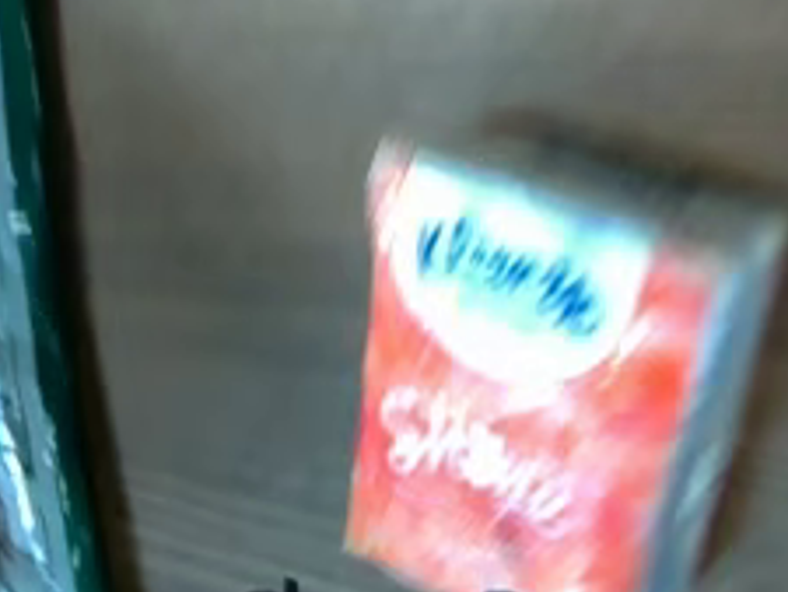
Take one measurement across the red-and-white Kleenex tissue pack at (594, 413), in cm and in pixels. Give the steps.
Physical size ~ 5.4 cm
Edge pixels: (366, 352), (728, 449)
Apparent size = sqrt((728 - 366)**2 + (449 - 352)**2) = 375 px
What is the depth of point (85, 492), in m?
0.274
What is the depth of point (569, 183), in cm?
15.7
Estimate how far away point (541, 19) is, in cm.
16.8
